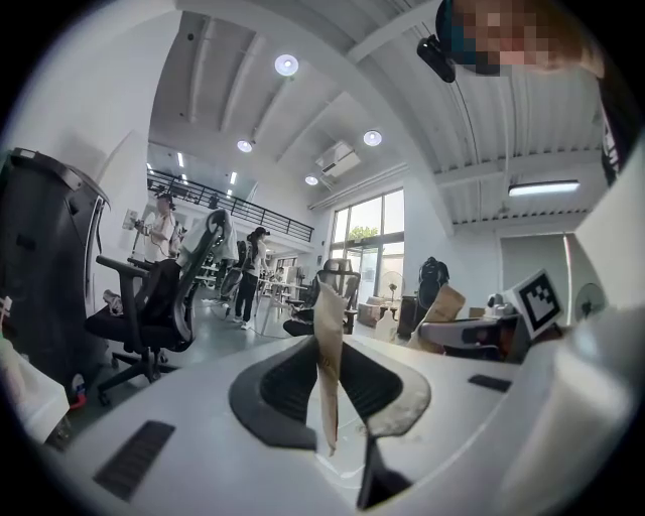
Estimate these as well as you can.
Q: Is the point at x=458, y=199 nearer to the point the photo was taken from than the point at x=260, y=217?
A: yep
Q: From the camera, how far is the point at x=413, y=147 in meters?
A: It's roughly 1.3 m from the lens.
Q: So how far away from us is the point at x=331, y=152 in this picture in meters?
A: Roughly 4.3 m from the viewpoint.
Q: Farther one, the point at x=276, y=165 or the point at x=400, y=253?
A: That would be the point at x=276, y=165.
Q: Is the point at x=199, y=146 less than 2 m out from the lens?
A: nope
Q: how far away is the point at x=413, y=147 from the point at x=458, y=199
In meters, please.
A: About 1.8 m apart.
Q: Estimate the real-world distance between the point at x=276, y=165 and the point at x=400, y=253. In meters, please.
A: Around 5.9 m, point to point.
